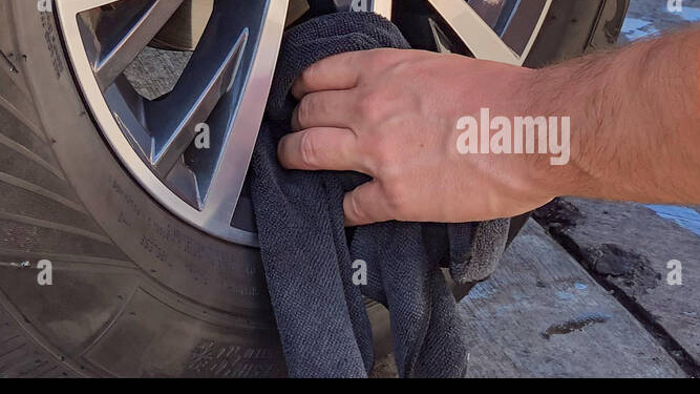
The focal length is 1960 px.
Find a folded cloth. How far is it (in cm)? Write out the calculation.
Location: (358, 254)
Opposite edges: (290, 30), (402, 375)
Size in pixels = √((402 - 290)² + (375 - 30)²) = 363 px
Real size ≈ 19.2 cm
Depth = focal length · real size / size in pixels = 1960 · 19.2 / 363 = 103.7 cm
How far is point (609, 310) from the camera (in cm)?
117.8
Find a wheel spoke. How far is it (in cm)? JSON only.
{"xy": [256, 76], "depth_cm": 103.8}
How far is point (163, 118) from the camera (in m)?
1.012
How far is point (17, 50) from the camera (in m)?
0.921
